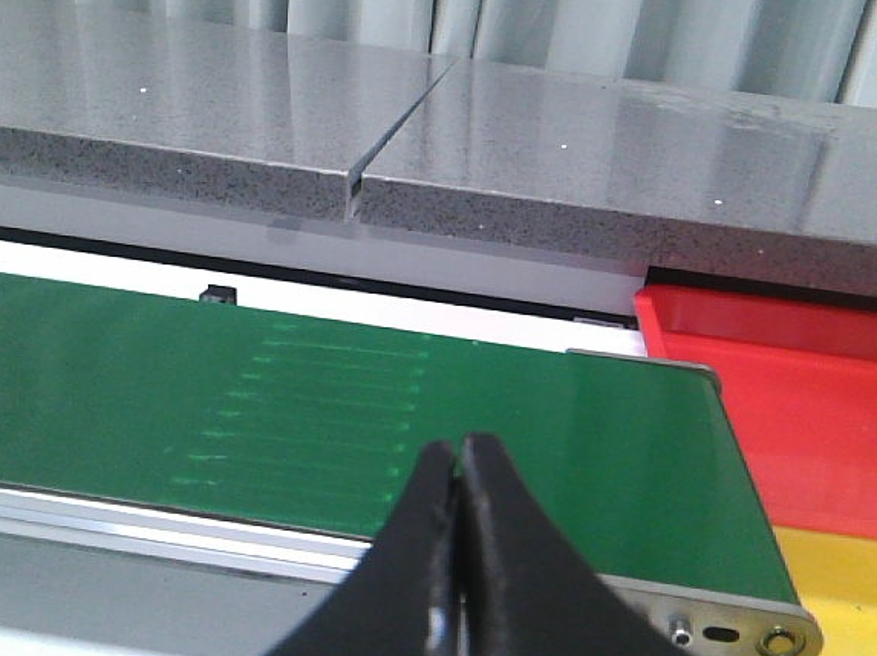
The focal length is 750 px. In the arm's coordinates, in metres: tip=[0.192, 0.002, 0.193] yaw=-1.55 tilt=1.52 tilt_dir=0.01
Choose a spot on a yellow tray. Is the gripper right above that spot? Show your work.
Yellow tray: at (874, 592)
Where the gripper would land: below the image
Error right in the image: about 0.202 m
Error up in the image: about 0.169 m
Image right, in the arm's axes = (cos(yaw), sin(yaw)) = (cos(-1.55), sin(-1.55)) = (0.021, -1.000)
Image up, in the arm's axes = (-sin(yaw), cos(yaw)) = (1.000, 0.021)
Move = error right * image right + error up * image up = 0.202 * (0.021, -1.000) + 0.169 * (1.000, 0.021) = (0.173, -0.198) m
New position = tip + move = (0.192, 0.002) + (0.173, -0.198) = (0.365, -0.196) m
Length of the move = sqrt(0.173^2 + (-0.198)^2) = 0.263 m
Lined up (within 0.02 m)? 0.263 >= 0.02, so no
